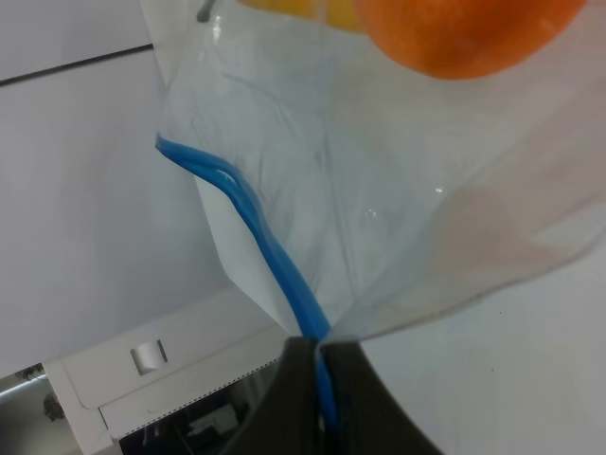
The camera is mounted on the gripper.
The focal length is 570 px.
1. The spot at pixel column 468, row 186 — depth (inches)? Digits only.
8.9
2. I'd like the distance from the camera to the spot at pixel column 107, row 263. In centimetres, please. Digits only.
81.6
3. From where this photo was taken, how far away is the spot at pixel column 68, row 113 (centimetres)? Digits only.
69.5
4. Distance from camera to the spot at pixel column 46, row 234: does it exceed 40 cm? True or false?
true
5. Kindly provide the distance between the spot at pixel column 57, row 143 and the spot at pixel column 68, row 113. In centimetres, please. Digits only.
4.1
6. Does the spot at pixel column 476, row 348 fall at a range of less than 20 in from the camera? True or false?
true
